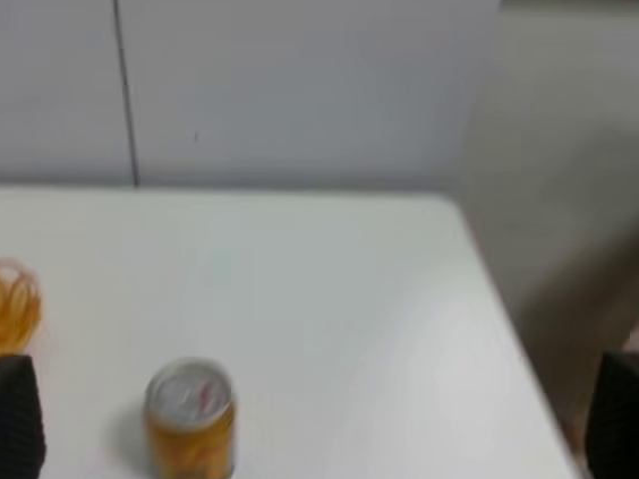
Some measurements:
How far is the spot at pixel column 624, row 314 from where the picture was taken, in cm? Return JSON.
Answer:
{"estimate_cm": 129.5}
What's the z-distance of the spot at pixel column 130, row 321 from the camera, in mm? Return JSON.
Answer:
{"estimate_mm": 641}
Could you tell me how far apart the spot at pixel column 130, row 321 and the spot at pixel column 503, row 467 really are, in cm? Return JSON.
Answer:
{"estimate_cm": 34.7}
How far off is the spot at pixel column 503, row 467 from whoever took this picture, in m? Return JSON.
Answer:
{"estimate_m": 0.552}
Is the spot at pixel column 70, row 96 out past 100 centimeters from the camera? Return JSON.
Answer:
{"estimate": false}
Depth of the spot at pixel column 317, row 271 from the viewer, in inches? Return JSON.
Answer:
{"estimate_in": 28.7}
